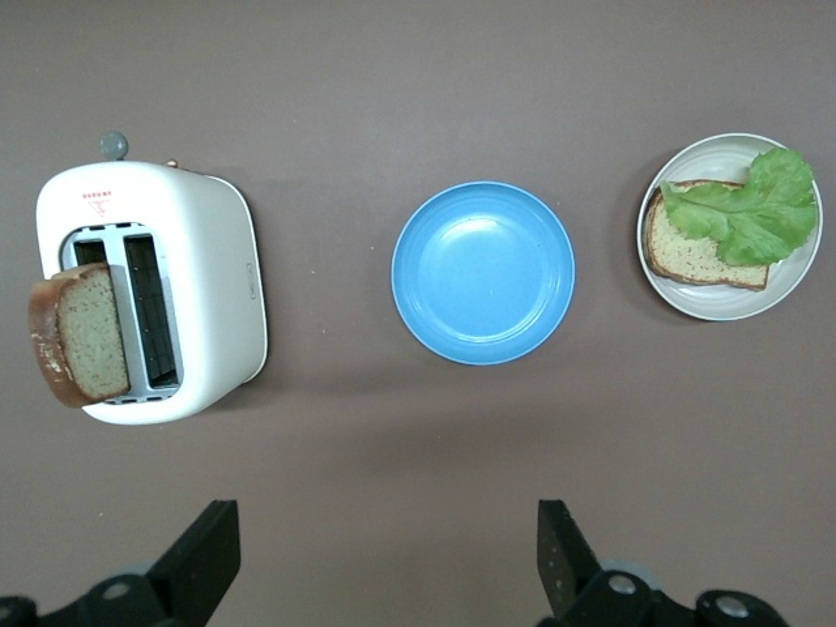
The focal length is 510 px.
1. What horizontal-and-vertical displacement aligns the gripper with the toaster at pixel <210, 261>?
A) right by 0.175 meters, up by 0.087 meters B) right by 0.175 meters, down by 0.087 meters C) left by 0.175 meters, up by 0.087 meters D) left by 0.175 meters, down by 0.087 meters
C)
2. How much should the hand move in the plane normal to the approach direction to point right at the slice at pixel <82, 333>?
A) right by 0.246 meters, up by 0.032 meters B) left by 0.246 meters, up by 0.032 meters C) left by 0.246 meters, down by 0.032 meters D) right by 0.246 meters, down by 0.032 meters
B)
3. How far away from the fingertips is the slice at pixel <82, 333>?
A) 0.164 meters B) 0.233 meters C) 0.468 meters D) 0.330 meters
D)
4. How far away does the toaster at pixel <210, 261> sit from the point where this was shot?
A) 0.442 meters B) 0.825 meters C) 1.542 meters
A)
